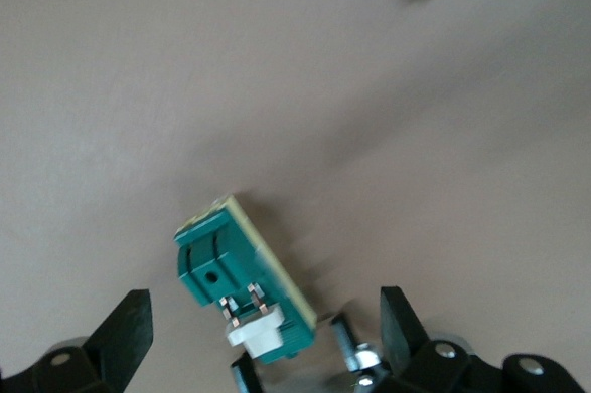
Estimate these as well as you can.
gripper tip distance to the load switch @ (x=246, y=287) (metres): 0.095
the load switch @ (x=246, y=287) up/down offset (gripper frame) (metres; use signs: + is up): -0.038
